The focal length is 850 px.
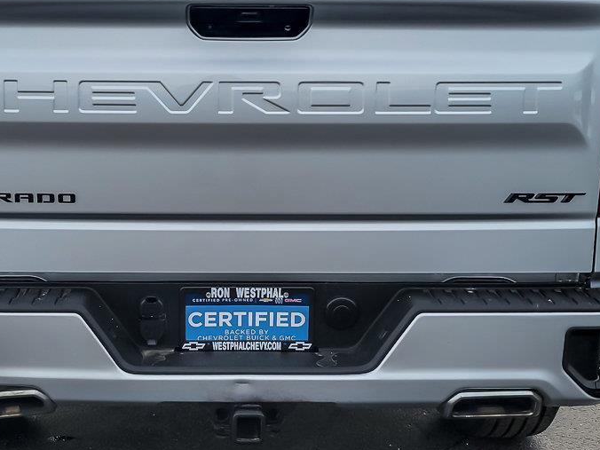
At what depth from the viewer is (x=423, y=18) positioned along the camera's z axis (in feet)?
7.60

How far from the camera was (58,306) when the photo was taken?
2328mm

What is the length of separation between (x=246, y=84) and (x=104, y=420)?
180 cm

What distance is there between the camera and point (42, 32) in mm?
2230

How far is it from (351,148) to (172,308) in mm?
688

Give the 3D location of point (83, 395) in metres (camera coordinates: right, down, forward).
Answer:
(-0.61, 0.48, 2.39)

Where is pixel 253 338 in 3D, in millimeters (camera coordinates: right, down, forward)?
(-136, 329, 2489)

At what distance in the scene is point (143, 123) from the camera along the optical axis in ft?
7.40

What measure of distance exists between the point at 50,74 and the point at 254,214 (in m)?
0.67

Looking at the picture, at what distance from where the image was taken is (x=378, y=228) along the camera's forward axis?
2.40 metres

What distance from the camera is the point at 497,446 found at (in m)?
3.38

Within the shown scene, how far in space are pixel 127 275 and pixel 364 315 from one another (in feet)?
2.27

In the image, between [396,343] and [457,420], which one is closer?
[396,343]

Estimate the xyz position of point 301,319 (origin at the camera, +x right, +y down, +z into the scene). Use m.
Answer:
(0.00, 0.27, 2.49)

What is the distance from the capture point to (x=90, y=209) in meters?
2.32

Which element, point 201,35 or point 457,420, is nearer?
point 201,35

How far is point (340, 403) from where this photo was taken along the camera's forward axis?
243cm

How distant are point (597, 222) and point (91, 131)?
4.67ft

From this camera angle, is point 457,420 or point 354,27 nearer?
point 354,27

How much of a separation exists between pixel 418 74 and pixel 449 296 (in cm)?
63

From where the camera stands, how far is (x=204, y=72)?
226 cm
